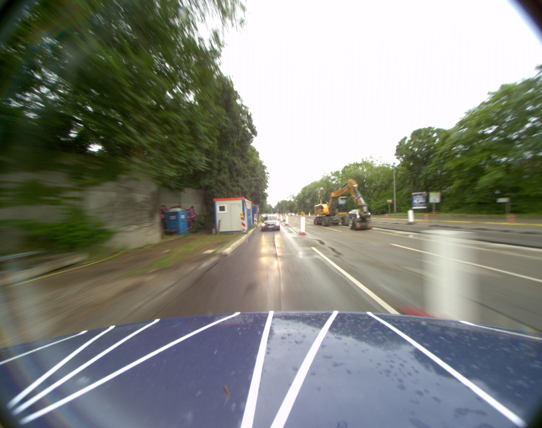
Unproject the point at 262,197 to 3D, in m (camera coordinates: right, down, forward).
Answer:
(-2.88, -5.93, 60.55)

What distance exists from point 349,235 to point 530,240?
24.9 ft

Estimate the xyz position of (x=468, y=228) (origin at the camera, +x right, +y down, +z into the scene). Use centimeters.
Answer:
(1332, 85, 1289)

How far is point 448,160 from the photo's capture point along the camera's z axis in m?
26.4

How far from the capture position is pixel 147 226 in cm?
998

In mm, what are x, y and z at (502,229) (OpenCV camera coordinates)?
(14053, 833, 11594)

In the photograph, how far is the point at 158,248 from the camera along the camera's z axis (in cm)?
969

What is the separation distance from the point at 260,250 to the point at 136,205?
6.52 meters

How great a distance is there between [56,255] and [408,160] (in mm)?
46404

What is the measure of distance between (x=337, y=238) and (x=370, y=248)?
357 centimetres

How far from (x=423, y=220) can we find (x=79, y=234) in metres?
27.8

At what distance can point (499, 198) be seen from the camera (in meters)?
22.1

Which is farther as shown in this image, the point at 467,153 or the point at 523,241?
the point at 467,153

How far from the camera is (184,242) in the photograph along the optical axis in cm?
1177

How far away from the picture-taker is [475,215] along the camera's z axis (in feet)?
75.9

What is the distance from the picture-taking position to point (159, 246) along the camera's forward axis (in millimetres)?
10000

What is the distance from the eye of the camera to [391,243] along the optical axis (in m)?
9.20

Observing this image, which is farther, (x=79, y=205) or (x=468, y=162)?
(x=468, y=162)

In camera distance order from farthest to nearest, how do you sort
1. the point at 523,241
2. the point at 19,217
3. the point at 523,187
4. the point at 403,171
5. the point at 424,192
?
the point at 403,171, the point at 424,192, the point at 523,187, the point at 523,241, the point at 19,217

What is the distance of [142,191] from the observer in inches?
383

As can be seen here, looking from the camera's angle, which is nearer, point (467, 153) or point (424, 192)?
point (467, 153)

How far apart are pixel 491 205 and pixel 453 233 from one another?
19601 mm

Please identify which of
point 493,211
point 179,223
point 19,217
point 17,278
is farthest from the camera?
point 493,211
